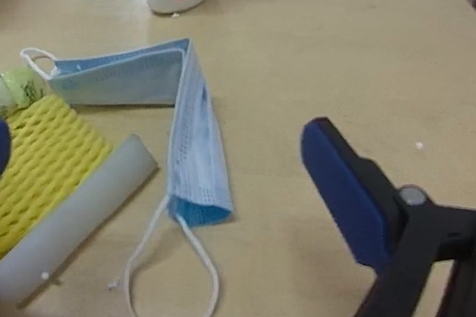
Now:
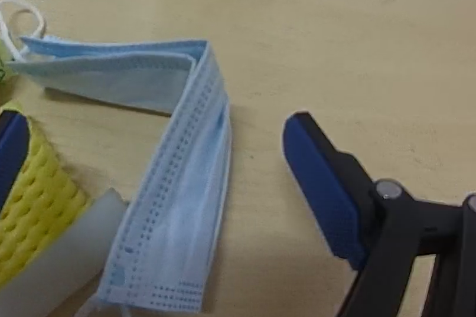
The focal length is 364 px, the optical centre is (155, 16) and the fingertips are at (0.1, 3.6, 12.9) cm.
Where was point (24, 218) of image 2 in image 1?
[68, 162]
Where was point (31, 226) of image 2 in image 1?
[74, 166]
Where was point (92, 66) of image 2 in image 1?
[110, 72]
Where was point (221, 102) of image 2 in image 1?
[204, 83]
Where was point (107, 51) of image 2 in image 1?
[121, 58]
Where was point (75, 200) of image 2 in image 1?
[105, 148]
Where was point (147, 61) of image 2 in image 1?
[151, 61]
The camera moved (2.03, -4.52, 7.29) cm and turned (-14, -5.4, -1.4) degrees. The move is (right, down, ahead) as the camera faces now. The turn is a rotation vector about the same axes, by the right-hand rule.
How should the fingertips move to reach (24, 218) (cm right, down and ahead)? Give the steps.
In image 1: (68, 162)
Lens distortion: too large to triangulate
Depth by eye ≈ 11.1 cm
Right of the camera ≈ -4.8 cm
Down from the camera ≈ 7.3 cm
From the fingertips = (right, down, depth) - fingertips = (-4.8, 7.3, 11.1) - (0.1, 3.6, 12.9) = (-4.9, 3.7, -1.8) cm
Is that point where the fingertips would close? no
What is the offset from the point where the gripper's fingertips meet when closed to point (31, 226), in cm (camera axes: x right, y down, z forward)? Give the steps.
In image 1: (74, 166)
Lens distortion: too large to triangulate
Depth by eye ≈ 11.0 cm
Right of the camera ≈ -4.5 cm
Down from the camera ≈ 7.6 cm
From the fingertips = (right, down, depth) - fingertips = (-4.5, 7.6, 11.0) - (0.1, 3.6, 12.9) = (-4.6, 4.0, -1.9) cm
Is that point where the fingertips would close? no
